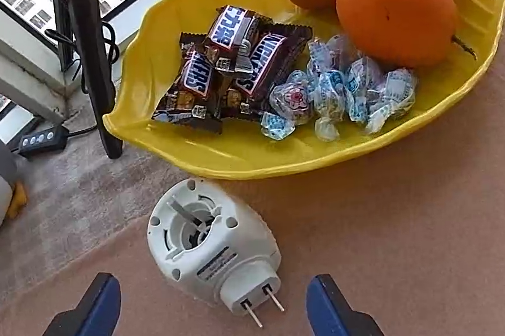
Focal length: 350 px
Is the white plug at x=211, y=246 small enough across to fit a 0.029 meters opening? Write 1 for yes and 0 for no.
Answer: 0
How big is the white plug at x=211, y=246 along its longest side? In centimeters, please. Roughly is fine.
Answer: about 8 centimeters
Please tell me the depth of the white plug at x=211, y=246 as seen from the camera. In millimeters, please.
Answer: about 156 millimeters
